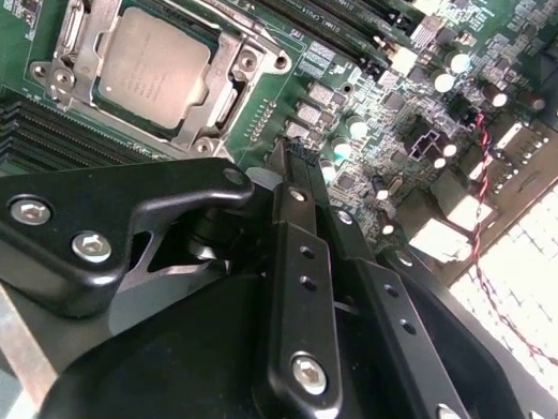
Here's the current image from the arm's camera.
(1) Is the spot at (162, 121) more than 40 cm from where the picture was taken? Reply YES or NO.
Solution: NO
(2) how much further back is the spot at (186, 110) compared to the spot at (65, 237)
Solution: 11.8 cm
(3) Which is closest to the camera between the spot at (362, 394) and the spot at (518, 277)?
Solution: the spot at (362, 394)
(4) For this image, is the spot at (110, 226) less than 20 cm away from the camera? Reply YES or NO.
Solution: YES
